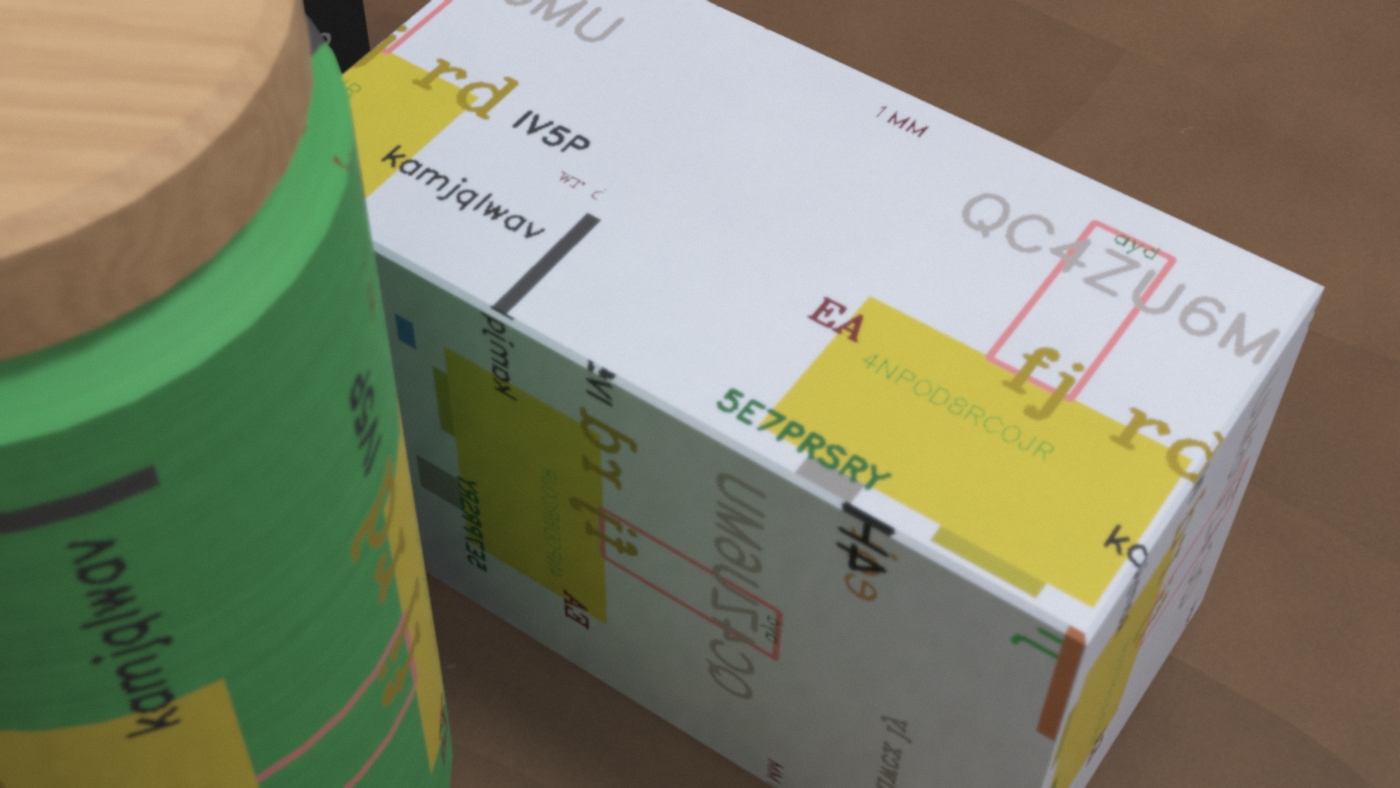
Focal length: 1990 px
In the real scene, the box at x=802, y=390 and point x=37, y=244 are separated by ten centimetres, point to point.
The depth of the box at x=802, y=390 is twenty-four centimetres.
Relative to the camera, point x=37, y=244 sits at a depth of fifteen centimetres.
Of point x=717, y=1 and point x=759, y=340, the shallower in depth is point x=759, y=340.
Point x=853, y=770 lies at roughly twenty-seven centimetres from the camera.
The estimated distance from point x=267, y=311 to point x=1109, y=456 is ten centimetres.
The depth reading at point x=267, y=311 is seventeen centimetres.
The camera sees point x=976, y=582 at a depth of twenty-two centimetres.
